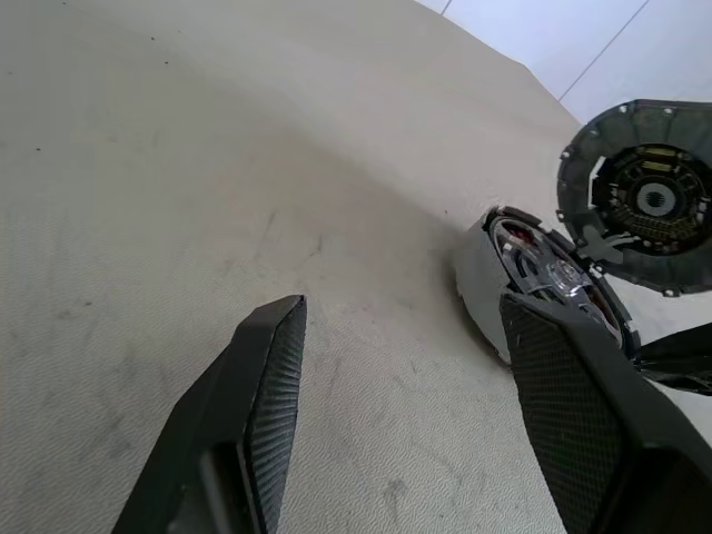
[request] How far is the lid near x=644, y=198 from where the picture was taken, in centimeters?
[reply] about 18.7 centimeters
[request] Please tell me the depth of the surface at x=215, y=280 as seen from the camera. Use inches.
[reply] about 5.6 inches
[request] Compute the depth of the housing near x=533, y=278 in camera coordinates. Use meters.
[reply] about 0.190 meters
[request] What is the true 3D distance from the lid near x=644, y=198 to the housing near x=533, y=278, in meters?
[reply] about 0.059 meters
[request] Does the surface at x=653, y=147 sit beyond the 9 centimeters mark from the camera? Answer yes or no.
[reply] yes
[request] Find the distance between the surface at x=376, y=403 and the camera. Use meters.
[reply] about 0.145 meters
